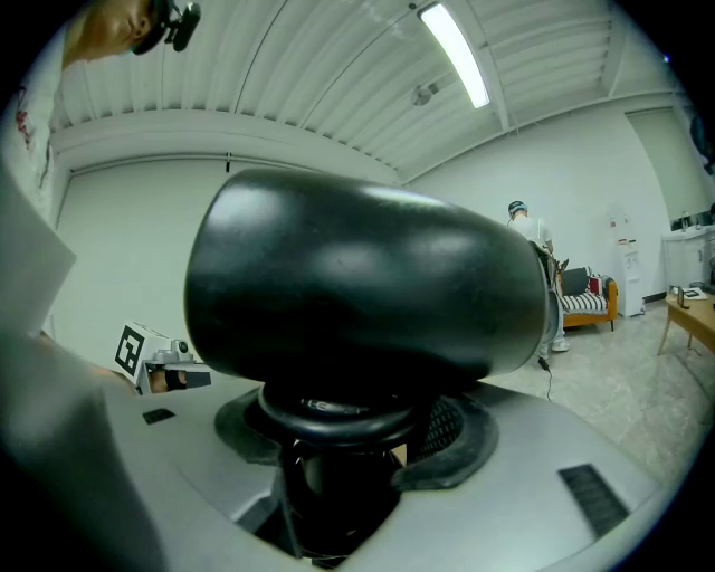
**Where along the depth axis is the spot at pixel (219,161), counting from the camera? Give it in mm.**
1172 mm

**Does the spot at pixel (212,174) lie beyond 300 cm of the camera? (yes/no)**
no

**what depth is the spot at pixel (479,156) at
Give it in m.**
1.862 m

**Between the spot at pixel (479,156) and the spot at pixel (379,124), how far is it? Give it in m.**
1.609 m

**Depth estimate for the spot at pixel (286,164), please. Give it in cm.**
165.0 cm

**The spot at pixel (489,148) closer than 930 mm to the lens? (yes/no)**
no

